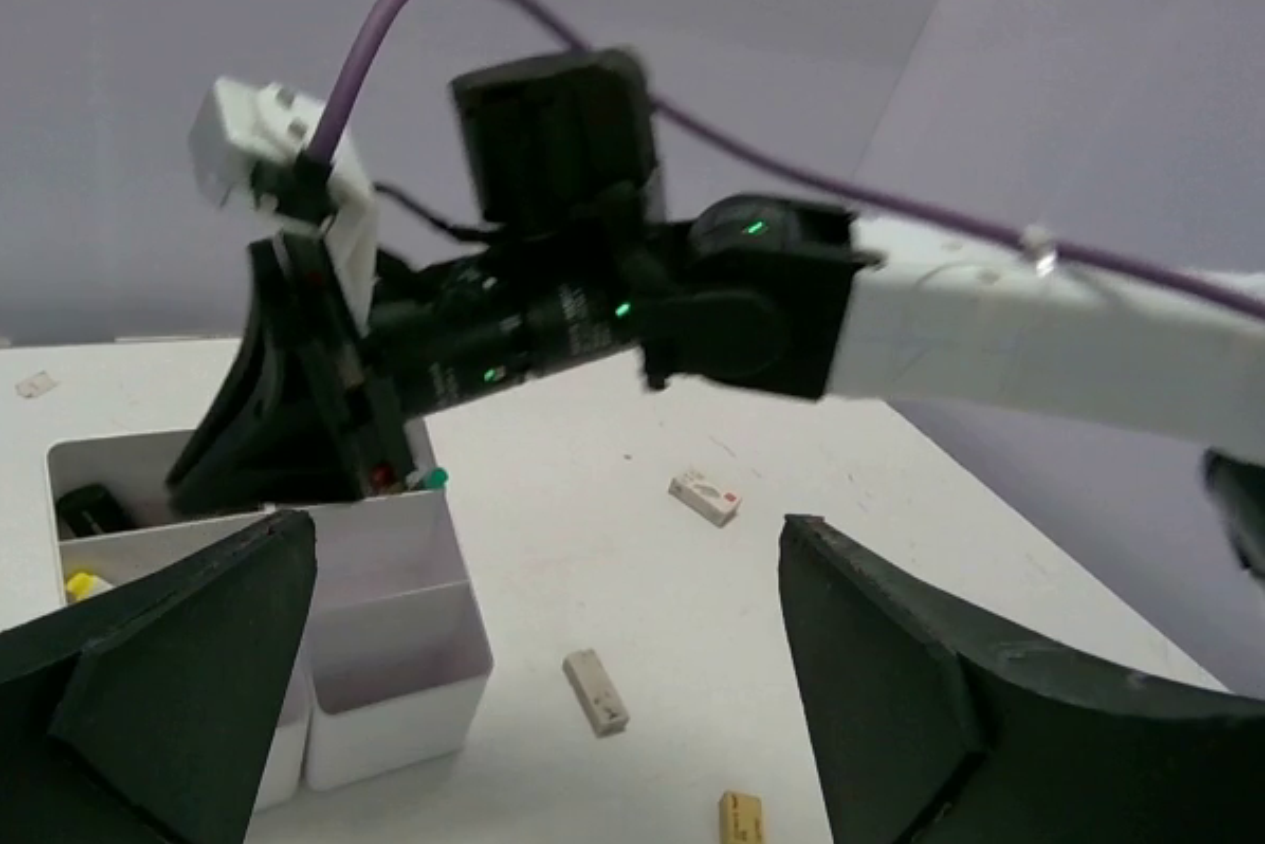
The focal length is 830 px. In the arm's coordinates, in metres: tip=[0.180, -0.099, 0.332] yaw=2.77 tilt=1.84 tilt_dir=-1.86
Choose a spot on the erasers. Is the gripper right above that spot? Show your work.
Erasers: at (595, 690)
Going straight down, the gripper lands: below the image
Offset right in the image ≈ 0.105 m
Offset up in the image ≈ 0.223 m
Image right, in the arm's axes = (cos(yaw), sin(yaw)) = (cos(2.77), sin(2.77)) = (-0.932, 0.363)
Image up, in the arm's axes = (-sin(yaw), cos(yaw)) = (-0.363, -0.932)
Move = offset right · image right + offset up · image up = 0.105 · (-0.932, 0.363) + 0.223 · (-0.363, -0.932) = (-0.179, -0.170) m
Goal = tip + move = (0.180, -0.099) + (-0.179, -0.170) = (0.001, -0.269) m
Distance to move = √((-0.179)² + (-0.170)²) = 0.247 m
Lined up (within 0.02 m)? 0.247 ≥ 0.02, so no
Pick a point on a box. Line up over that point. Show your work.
Box: at (388, 641)
Going straight down, the gripper lands: below the image
Offset right in the image ≈ -0.025 m
Offset up in the image ≈ 0.194 m
Image right, in the arm's axes = (cos(yaw), sin(yaw)) = (cos(2.77), sin(2.77)) = (-0.932, 0.363)
Image up, in the arm's axes = (-sin(yaw), cos(yaw)) = (-0.363, -0.932)
Move = offset right · image right + offset up · image up = -0.025 · (-0.932, 0.363) + 0.194 · (-0.363, -0.932) = (-0.047, -0.190) m
Goal = tip + move = (0.180, -0.099) + (-0.047, -0.190) = (0.133, -0.289) m
Distance to move = √((-0.047)² + (-0.190)²) = 0.196 m
Lined up before moving (within 0.02 m)? 0.196 ≥ 0.02, so no
